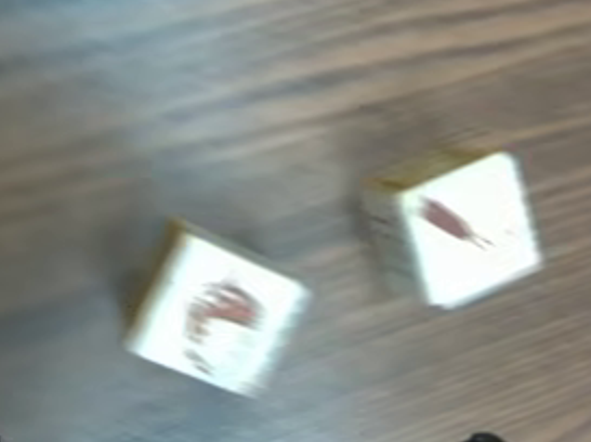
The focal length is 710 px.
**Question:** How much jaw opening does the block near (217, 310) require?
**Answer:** 3.4 centimeters

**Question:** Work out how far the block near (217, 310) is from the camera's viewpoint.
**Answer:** 15.7 centimeters

